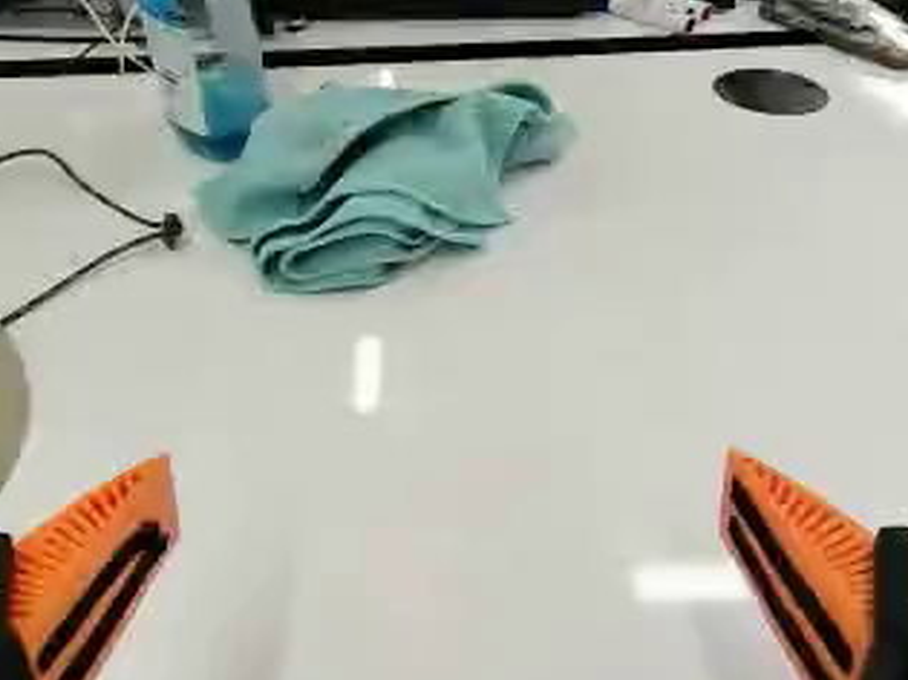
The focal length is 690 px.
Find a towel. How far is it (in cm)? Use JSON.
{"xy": [350, 182], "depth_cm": 39.0}
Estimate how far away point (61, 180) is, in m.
0.481
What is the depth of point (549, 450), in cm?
30.0
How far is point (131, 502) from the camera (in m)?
0.159
